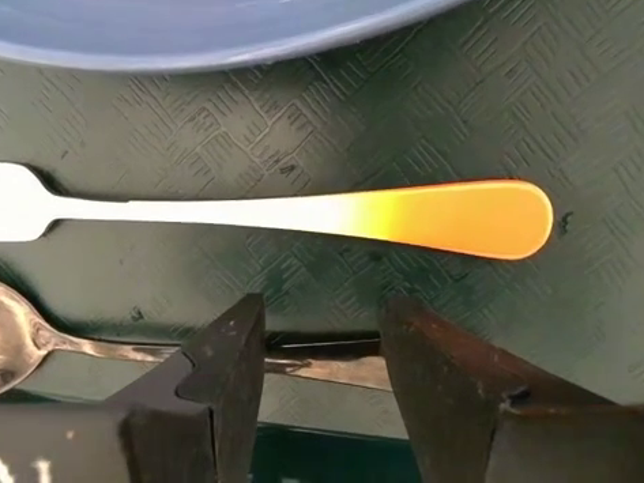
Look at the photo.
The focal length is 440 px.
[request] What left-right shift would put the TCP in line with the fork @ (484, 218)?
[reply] 3.7 cm right
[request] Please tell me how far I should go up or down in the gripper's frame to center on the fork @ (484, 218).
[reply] 2.5 cm up
